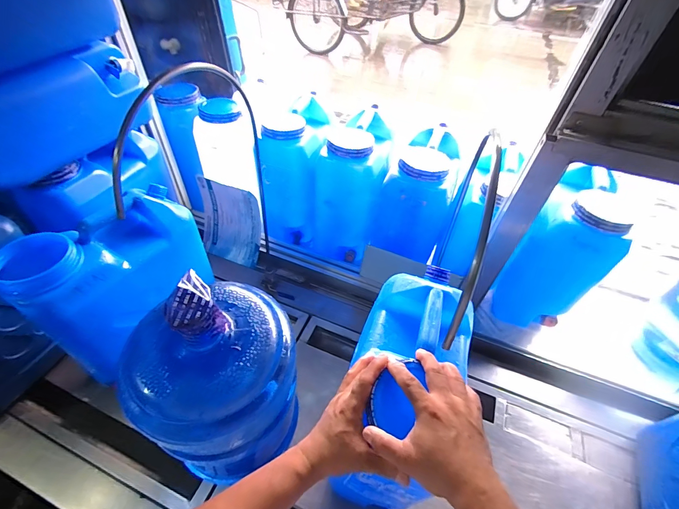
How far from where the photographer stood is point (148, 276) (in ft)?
2.144

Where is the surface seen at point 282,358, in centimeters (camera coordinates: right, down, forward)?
(-8.6, 15.9, 50.3)

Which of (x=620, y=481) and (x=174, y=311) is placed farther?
(x=620, y=481)

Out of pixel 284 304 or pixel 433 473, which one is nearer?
pixel 433 473

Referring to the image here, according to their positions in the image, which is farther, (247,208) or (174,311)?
(247,208)

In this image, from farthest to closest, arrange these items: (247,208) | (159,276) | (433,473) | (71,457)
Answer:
(247,208) → (71,457) → (159,276) → (433,473)

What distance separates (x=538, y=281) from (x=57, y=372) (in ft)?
4.078

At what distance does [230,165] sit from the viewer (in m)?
1.055

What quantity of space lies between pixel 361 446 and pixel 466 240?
23.77 inches

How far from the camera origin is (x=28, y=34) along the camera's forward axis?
788 millimetres

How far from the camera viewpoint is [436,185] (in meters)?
0.815

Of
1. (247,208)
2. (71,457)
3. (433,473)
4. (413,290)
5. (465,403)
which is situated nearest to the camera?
(433,473)

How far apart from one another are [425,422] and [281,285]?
73.7 centimetres

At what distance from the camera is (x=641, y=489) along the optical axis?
705 millimetres

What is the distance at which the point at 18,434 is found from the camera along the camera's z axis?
2.446 ft

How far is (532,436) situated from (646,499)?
0.213 m

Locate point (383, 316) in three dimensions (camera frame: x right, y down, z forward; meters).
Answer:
(0.077, 0.108, 0.583)

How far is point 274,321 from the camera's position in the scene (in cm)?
52.6

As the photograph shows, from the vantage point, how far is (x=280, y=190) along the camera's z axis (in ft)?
3.396

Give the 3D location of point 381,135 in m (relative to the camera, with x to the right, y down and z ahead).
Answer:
(0.128, -0.365, 1.014)

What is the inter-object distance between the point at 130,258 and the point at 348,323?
0.589 meters

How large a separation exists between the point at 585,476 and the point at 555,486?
0.078 meters

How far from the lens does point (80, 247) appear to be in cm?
57.7
